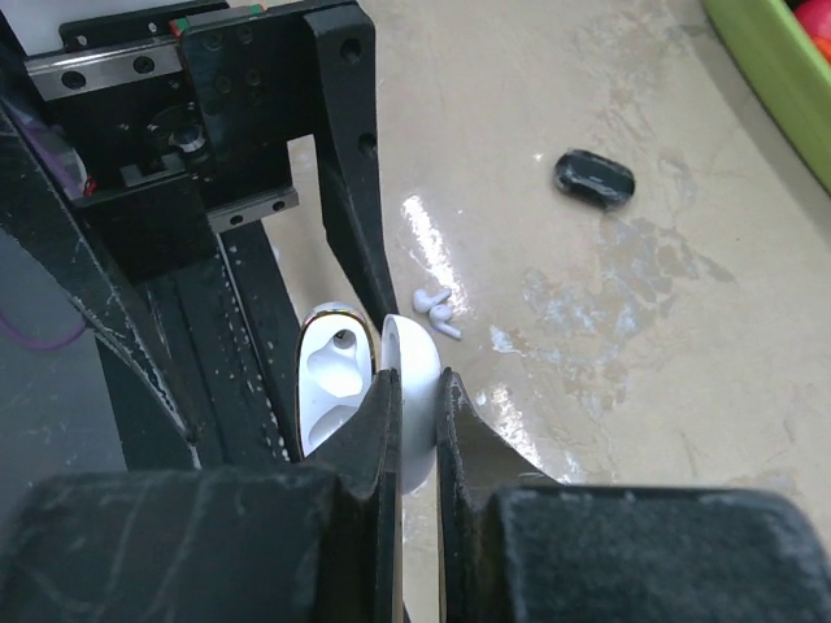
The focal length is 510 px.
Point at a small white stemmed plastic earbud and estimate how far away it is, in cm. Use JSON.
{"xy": [439, 314], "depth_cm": 39.1}
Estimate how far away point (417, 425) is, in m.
0.133
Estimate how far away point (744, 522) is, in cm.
3.1
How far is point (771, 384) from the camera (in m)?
0.389
